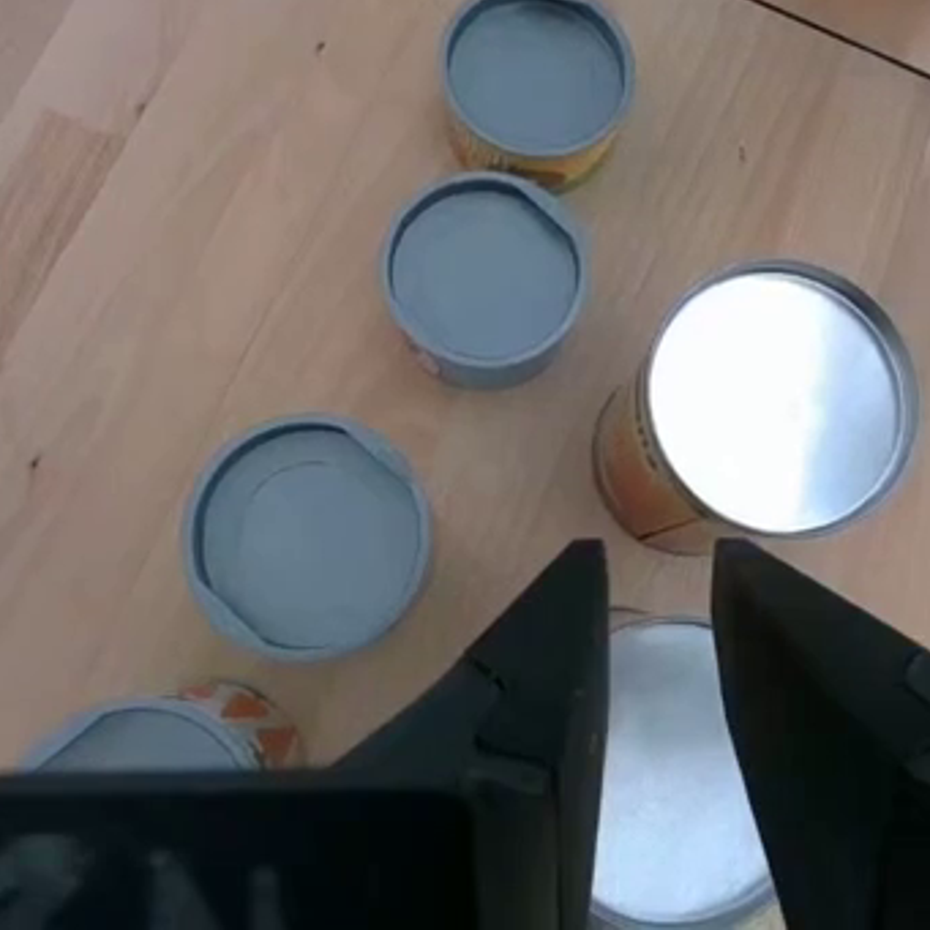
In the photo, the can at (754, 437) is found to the right of the gripper.
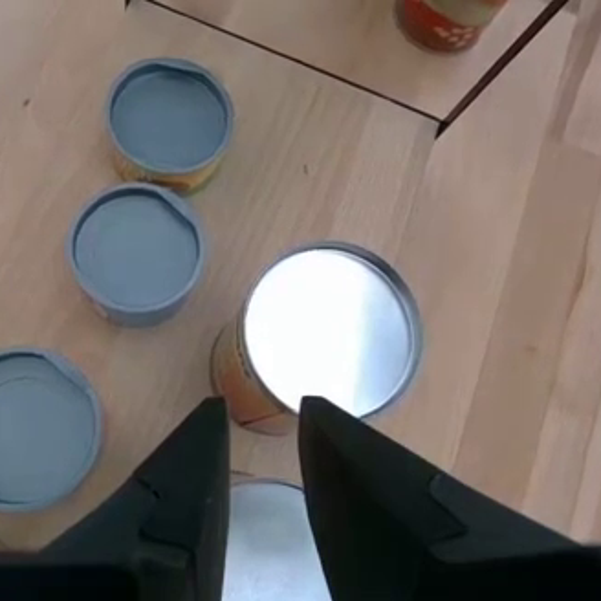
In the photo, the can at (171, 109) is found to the left of the gripper.
